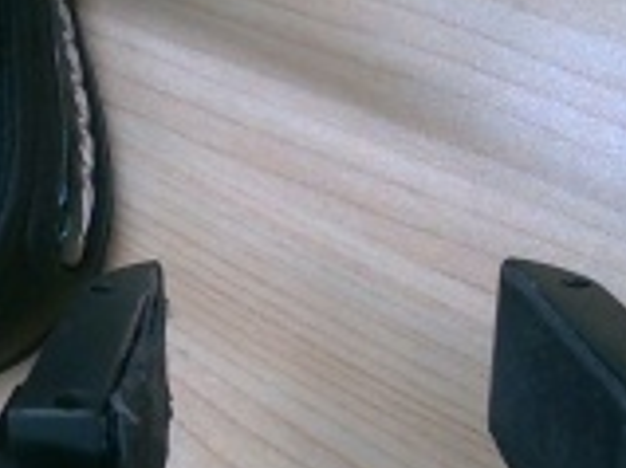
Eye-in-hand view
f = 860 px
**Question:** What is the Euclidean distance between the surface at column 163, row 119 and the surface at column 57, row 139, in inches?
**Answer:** Around 1.1 inches.

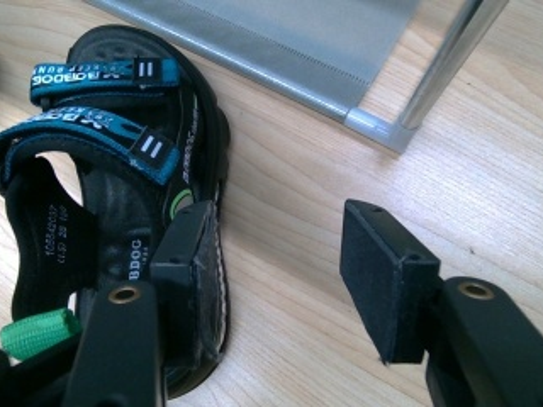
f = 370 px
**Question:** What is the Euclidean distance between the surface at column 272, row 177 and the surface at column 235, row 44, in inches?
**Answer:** Around 3.4 inches.

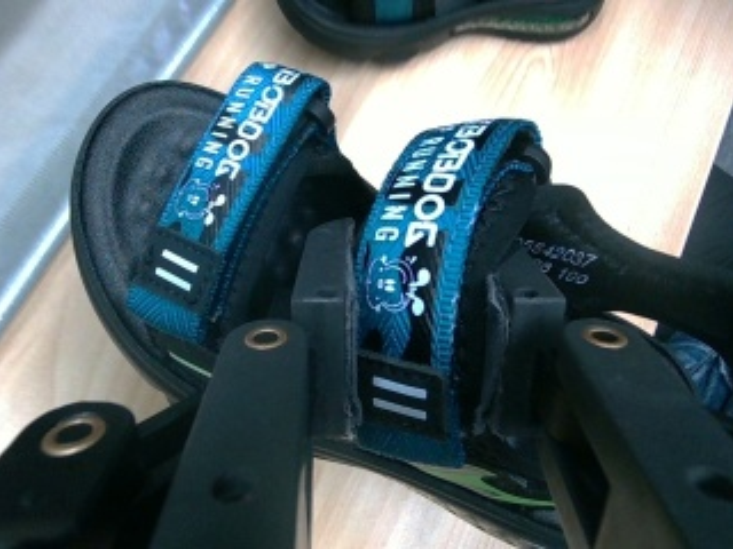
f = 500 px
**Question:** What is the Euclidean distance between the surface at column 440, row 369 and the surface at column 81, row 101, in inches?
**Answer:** Around 9.3 inches.

